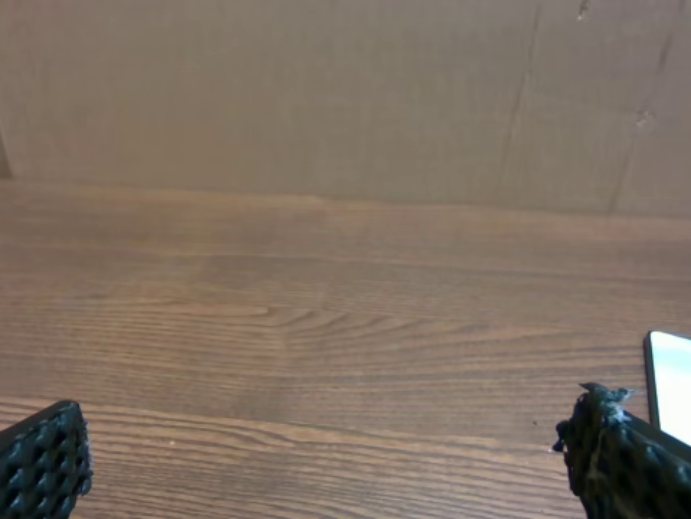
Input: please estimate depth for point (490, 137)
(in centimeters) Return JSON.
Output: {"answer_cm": 58.1}
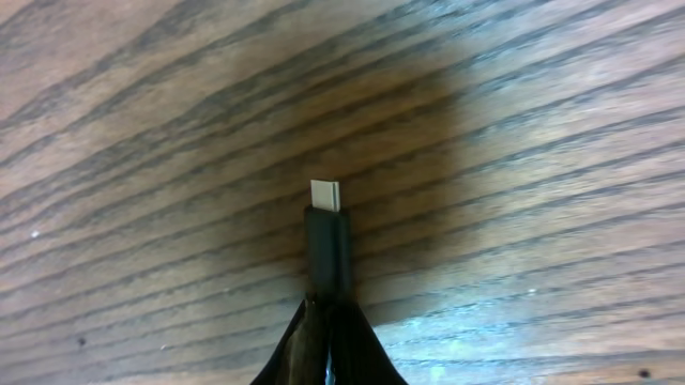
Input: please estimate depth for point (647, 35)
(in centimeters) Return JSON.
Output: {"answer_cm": 7.0}
